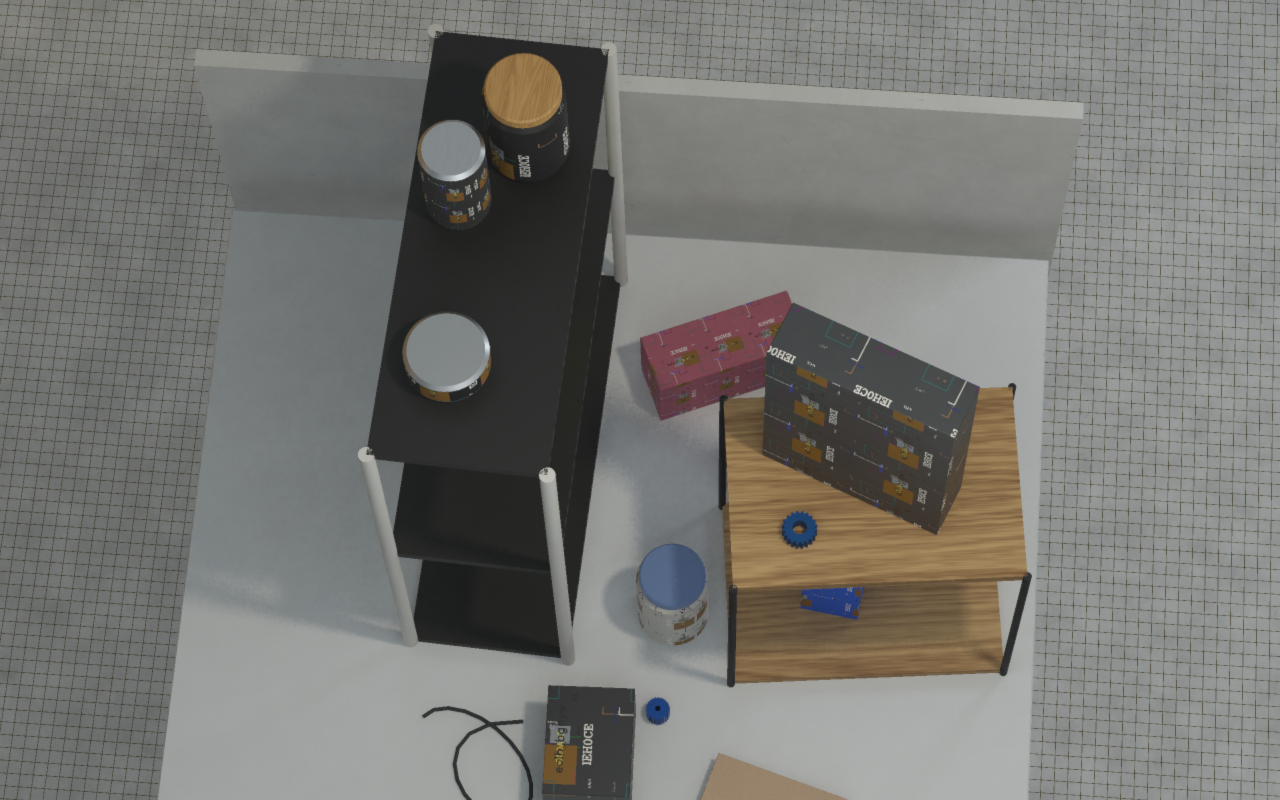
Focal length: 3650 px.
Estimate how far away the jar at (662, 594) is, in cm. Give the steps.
True size ≈ 7.8 cm
Edges: (637, 594), (708, 594)
Size in the image = 708 - 637 = 71 px
Distance from the camera = focal length × true size / size in the image = 3650 × 7.8 / 71 = 401.0 cm
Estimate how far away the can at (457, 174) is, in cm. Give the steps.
True size ≈ 6.4 cm
Edges: (422, 179), (487, 170)
Size in the image = √((487 - 422)² + (179 - 170)²) = 66 px
Distance from the camera = focal length × true size / size in the image = 3650 × 6.4 / 66 = 353.9 cm
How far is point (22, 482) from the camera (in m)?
5.019
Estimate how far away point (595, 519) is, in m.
4.153
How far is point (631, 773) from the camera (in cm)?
398.5
